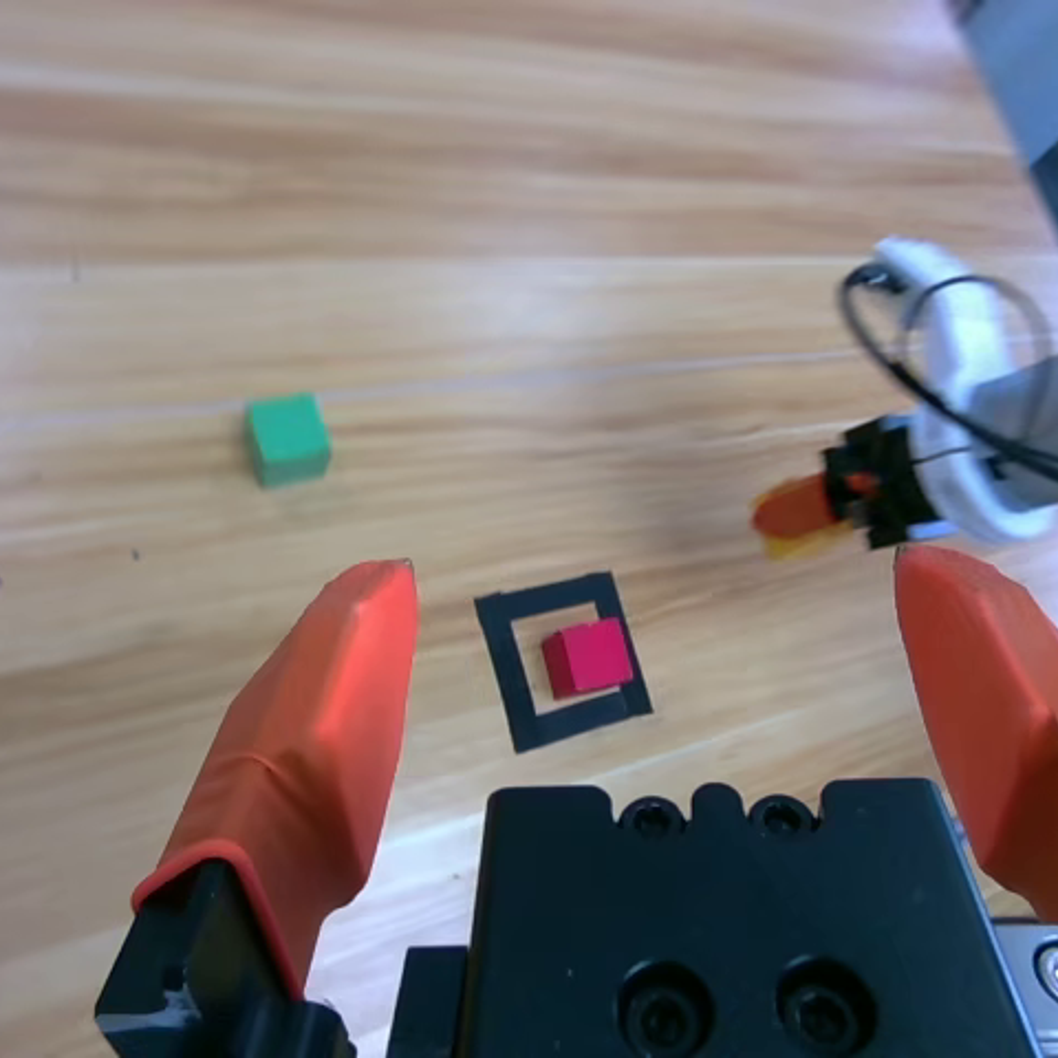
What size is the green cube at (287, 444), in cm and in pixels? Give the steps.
Actual size: about 5.3 cm
Edges: (279, 396), (295, 483)
Size in pixels = sqrt((295 - 279)^2 + (483 - 396)^2) = 88 px
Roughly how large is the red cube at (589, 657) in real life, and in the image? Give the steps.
Actual size: about 5.2 cm
Edges: (547, 667), (627, 649)
Size in pixels = sqrt((627 - 547)^2 + (667 - 649)^2) = 82 px
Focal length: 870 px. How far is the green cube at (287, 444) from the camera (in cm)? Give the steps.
Depth = focal length * actual size / size in pixels = 870 * 5.3 / 88 = 52.4 cm
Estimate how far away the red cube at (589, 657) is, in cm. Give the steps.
Depth = focal length * actual size / size in pixels = 870 * 5.2 / 82 = 55.2 cm
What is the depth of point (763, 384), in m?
0.73
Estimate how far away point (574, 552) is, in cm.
60.4
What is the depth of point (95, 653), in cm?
46.8
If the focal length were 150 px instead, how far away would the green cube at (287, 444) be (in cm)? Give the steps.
Depth = focal length * actual size / size in pixels = 150 * 5.3 / 88 = 9.0 cm
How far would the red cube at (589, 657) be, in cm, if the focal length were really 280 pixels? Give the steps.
Depth = focal length * actual size / size in pixels = 280 * 5.2 / 82 = 17.8 cm
